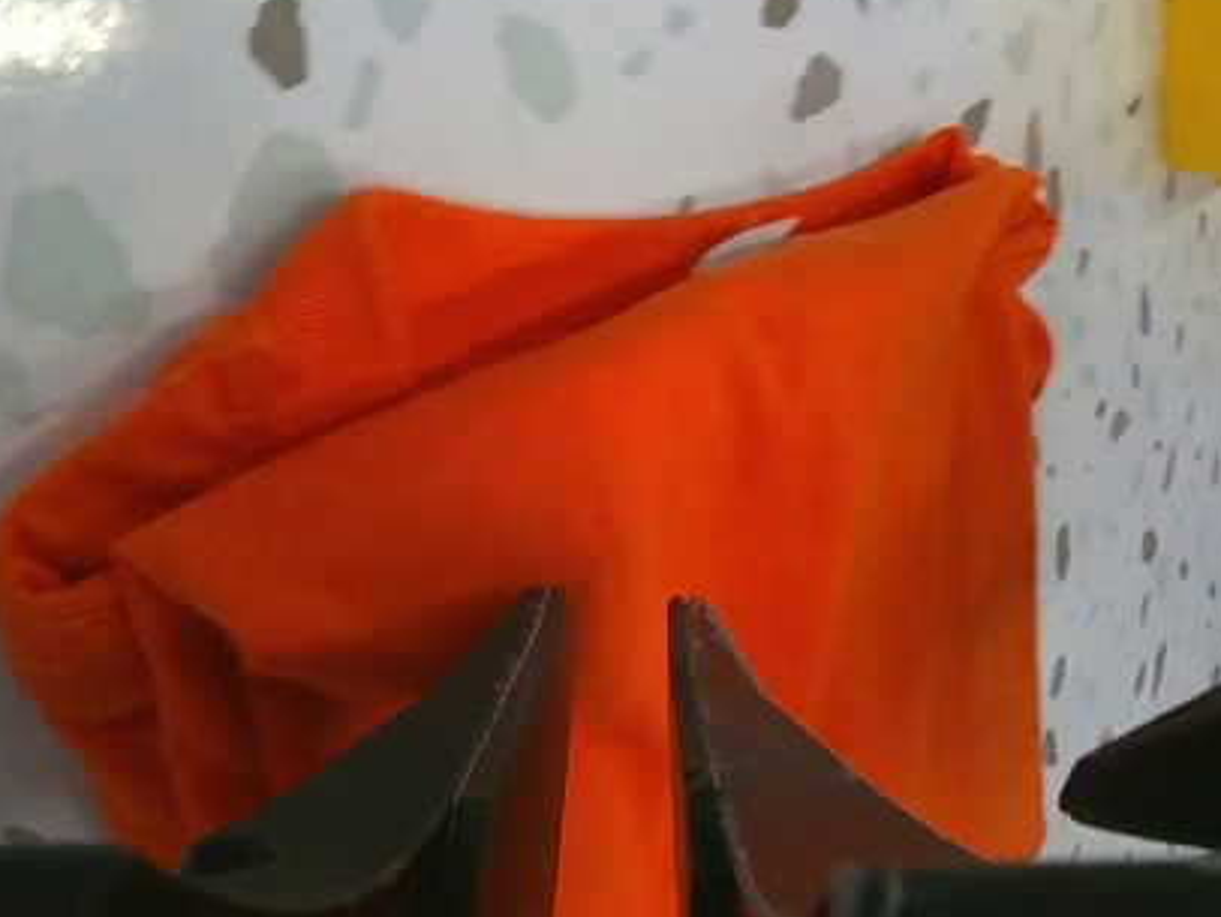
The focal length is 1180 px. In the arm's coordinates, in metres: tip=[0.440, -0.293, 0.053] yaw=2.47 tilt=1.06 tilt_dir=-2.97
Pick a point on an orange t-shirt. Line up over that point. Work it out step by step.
Orange t-shirt: at (464, 410)
Going straight down, the gripper lands at: (404, 559)
Offset right in the picture ≈ -0.007 m (as if seen from straight overhead; perspective puts the point's pixel right of the landing spot)
Offset up in the picture ≈ 0.025 m
Picture right, in the arm's axes = (cos(yaw), sin(yaw)) = (cos(2.47), sin(2.47)) = (-0.783, 0.622)
Picture up, in the arm's axes = (-sin(yaw), cos(yaw)) = (-0.622, -0.783)
Move = offset right · picture right + offset up · picture up = -0.007 · (-0.783, 0.622) + 0.025 · (-0.622, -0.783) = (-0.010, -0.024) m
Target = tip + move = (0.440, -0.293) + (-0.010, -0.024) = (0.430, -0.317) m
Distance to move = √((-0.010)² + (-0.024)²) = 0.026 m
Lined up to begin with (within 0.02 m)? 0.026 ≥ 0.02, so no
